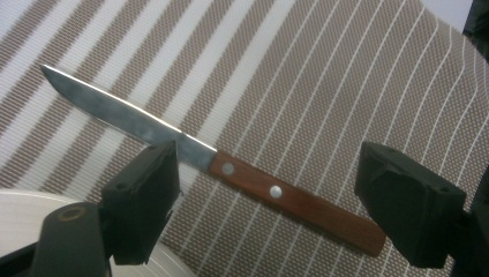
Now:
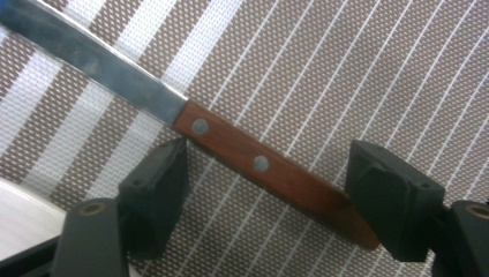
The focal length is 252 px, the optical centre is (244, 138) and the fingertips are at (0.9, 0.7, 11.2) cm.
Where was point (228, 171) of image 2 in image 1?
[250, 203]
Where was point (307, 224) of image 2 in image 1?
[317, 242]
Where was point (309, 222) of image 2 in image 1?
[319, 240]
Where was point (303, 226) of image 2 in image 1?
[315, 245]
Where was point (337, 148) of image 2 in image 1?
[333, 178]
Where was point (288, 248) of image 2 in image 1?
[305, 265]
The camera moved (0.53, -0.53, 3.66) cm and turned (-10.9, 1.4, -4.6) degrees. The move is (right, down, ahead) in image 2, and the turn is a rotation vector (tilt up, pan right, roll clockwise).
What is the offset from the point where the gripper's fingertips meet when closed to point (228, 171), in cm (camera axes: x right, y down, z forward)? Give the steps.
In image 1: (250, 203)
Lens distortion: small
Without the rotation = (250, 203) rotated by (10.9, -1.4, 4.6) degrees = (241, 154)
Parallax in y = 154 − 171 = -17 px
Pixels from centre = 154 − 138 = 16 px
Depth = (focal length × move down − pixels from centre × move ahead) ÷ parallax = (252 × (-0.53) − 16 × 3.66) ÷ (-17) = (-133.56 − 58.56) ÷ (-17) = -192.12 ÷ (-17) = 11.3 cm
Right of the camera = (x − centre x) × depth ÷ focal length = (228 − 244) × 11.3 ÷ 252 = -0.7 cm
Down from the camera = (y − centre y) × depth ÷ focal length = (171 − 138) × 11.3 ÷ 252 = 1.5 cm
From the fingertips = (right, down, depth) − fingertips = (-0.7, 1.5, 11.3) − (0.9, 0.7, 11.2) = (-1.6, 0.8, 0.1) cm
Between the fingers? yes
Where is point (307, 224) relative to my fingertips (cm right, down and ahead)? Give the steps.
In image 1: (317, 242)
Lens distortion: small
Without the rotation = (317, 242) rotated by (10.9, -1.4, 4.6) degrees = (300, 194)
Parallax in y = 194 − 224 = -30 px
Pixels from centre = 194 − 138 = 56 px
Depth = (focal length × move down − pixels from centre × move ahead) ÷ parallax = (252 × (-0.53) − 56 × 3.66) ÷ (-30) = (-133.56 − 204.96) ÷ (-30) = -338.52 ÷ (-30) = 11.3 cm
Right of the camera = (x − centre x) × depth ÷ focal length = (307 − 244) × 11.3 ÷ 252 = 2.8 cm
Down from the camera = (y − centre y) × depth ÷ focal length = (224 − 138) × 11.3 ÷ 252 = 3.9 cm
From the fingertips = (right, down, depth) − fingertips = (2.8, 3.9, 11.3) − (0.9, 0.7, 11.2) = (1.9, 3.2, 0.1) cm
Between the fingers? no
